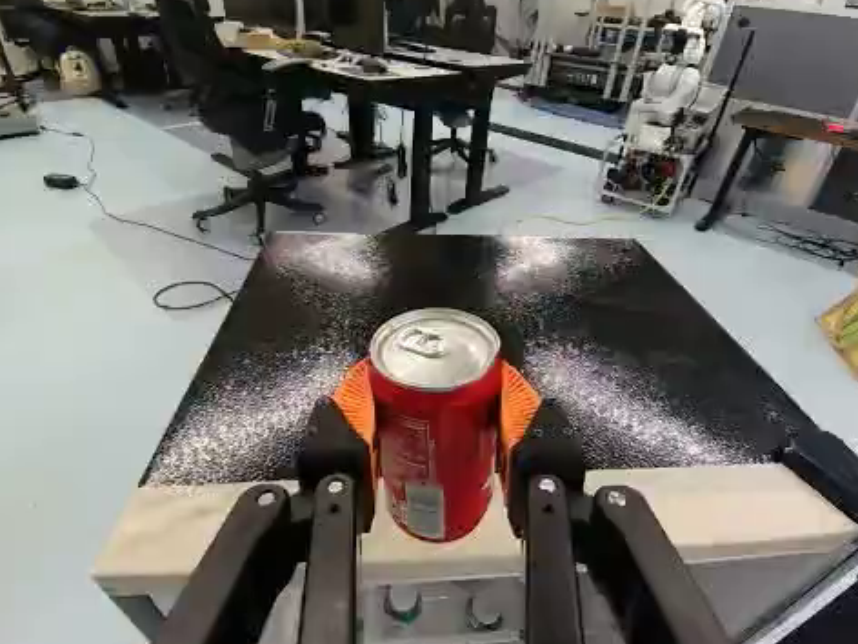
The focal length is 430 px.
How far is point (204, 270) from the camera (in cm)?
188.5
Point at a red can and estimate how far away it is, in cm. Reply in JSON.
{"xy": [435, 375], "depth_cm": 16.8}
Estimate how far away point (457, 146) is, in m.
3.33
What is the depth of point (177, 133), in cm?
345.5
